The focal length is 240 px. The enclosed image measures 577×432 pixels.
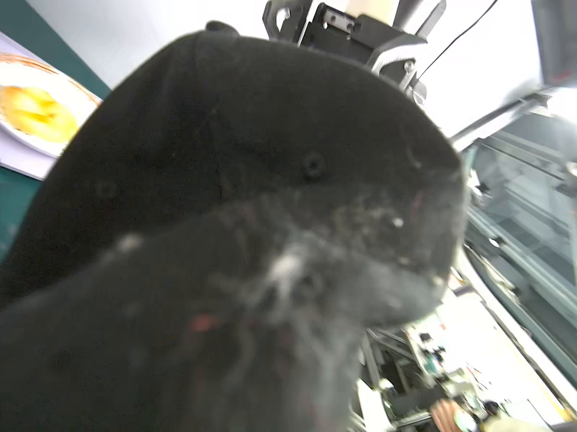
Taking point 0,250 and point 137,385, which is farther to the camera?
point 0,250

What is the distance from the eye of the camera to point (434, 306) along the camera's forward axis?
7.2 cm

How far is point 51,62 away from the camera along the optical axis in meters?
0.470

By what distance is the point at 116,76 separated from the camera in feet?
2.023

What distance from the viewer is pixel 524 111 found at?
70.7 cm

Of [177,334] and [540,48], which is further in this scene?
[540,48]

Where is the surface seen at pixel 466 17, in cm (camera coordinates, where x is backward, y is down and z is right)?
(-60.1, -45.2, 42.8)

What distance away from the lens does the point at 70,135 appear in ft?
1.297

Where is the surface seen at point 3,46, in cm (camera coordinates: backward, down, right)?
(-39.0, -28.3, -50.8)

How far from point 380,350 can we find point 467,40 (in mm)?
821

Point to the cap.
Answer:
[230,149]

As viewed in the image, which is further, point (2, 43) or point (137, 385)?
point (2, 43)

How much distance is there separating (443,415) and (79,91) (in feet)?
2.185

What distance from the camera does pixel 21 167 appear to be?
33.2 cm

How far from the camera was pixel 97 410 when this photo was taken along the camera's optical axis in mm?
44

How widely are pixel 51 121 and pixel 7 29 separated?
0.246 meters

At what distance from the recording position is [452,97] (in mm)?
697

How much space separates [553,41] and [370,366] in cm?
154.5
